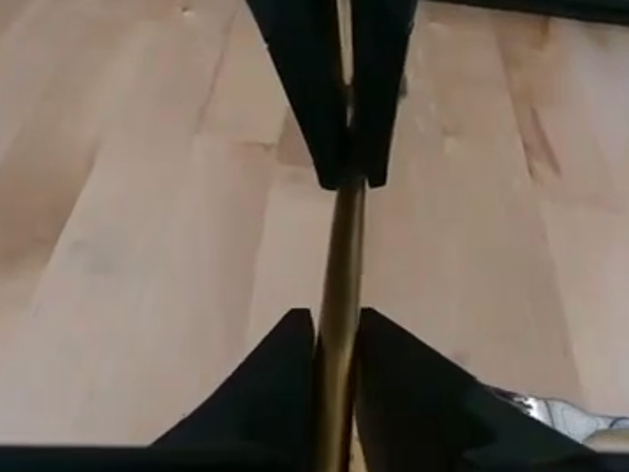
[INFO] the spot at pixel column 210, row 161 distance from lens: 30 centimetres
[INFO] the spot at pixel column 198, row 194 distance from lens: 29 centimetres
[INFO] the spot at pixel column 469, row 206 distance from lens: 30 centimetres
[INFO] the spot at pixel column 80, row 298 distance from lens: 24 centimetres
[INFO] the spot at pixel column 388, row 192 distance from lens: 30 centimetres
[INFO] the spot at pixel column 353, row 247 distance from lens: 12 centimetres
